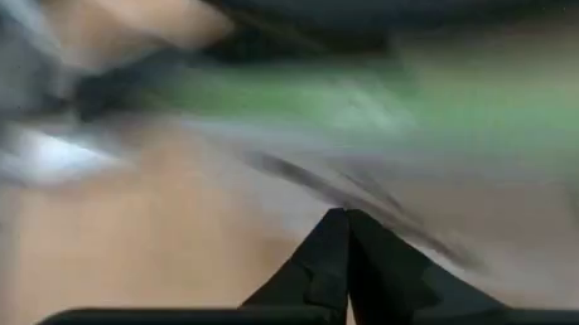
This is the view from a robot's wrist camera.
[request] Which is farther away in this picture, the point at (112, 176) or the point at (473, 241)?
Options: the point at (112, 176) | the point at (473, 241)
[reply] the point at (112, 176)
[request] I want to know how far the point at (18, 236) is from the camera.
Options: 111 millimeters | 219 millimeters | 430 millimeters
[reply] 219 millimeters
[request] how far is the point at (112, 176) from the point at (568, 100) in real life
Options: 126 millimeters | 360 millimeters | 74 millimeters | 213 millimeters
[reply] 213 millimeters
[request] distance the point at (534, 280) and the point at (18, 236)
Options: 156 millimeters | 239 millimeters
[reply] 239 millimeters
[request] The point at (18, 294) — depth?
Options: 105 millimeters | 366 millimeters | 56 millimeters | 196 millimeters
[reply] 196 millimeters
